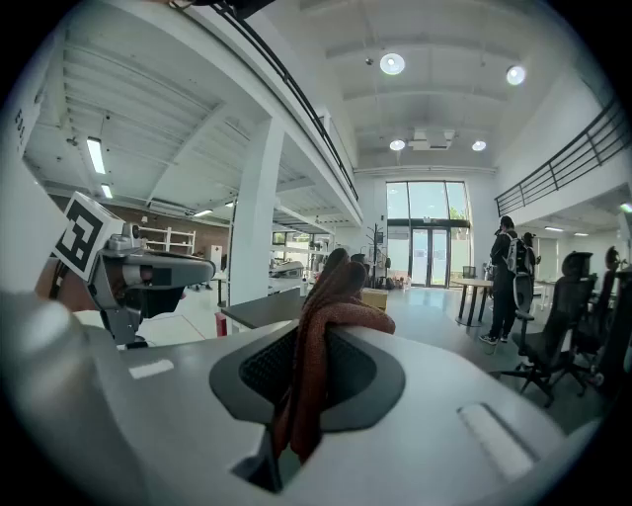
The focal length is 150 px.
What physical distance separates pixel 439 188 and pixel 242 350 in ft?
23.761

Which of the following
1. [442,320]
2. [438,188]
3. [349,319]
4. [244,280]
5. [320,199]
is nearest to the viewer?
[349,319]

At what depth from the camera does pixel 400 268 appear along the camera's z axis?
207.48 inches

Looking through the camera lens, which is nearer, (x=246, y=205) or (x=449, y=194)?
(x=246, y=205)

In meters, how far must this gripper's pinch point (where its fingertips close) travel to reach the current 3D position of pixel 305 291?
1.046

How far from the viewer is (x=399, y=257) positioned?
532.5cm

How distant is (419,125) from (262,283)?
5882 mm

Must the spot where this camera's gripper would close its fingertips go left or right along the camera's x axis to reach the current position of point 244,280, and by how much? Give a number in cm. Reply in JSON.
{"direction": "left", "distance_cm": 54.9}

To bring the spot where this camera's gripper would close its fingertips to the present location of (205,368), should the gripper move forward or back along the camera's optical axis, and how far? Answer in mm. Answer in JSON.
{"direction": "back", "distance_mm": 67}

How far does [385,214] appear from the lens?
5516mm

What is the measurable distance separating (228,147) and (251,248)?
208.8 centimetres

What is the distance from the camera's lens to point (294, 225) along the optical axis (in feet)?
8.308

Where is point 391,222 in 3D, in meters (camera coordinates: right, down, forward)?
(3.022, -0.949, 5.551)

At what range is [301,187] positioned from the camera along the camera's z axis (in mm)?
2897

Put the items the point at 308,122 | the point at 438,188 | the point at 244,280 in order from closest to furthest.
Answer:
the point at 244,280 < the point at 308,122 < the point at 438,188

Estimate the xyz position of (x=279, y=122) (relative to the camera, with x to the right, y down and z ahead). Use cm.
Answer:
(-36.5, -125.1, 121.2)

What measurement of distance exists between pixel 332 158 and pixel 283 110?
1.296 m

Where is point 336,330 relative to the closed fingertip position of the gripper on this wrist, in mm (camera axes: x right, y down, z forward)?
(20, 2, -17)

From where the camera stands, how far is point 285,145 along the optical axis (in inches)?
61.64

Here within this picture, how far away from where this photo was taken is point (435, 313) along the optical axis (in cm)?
73.4

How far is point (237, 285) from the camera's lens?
1.098 meters

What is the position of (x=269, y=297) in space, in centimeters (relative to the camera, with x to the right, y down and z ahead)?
(-32.0, 34.9, 95.0)

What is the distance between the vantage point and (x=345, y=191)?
344.9 cm

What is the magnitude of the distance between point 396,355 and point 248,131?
2551 mm

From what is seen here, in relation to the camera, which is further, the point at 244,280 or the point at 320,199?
the point at 320,199

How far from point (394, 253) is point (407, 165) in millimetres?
3448
